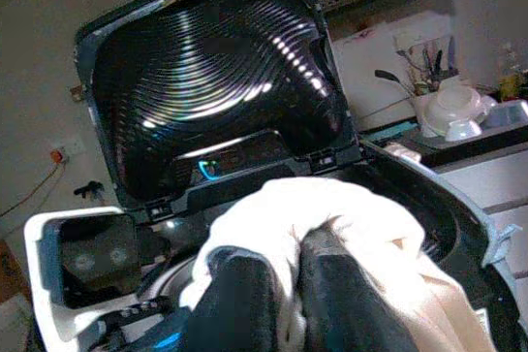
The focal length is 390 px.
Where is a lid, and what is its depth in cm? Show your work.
Pixel: (212, 84)
Edge pixels: (90, 112), (328, 45)
Size in pixels = √((328 - 90)² + (112 - 45)²) = 247 px
Real size ≈ 49.6 cm
Depth = focal length × real size / size in pixels = 390 × 49.6 / 247 = 78.3 cm
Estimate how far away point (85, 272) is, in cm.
18.0
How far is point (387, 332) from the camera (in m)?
0.062
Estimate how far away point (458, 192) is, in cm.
49.9
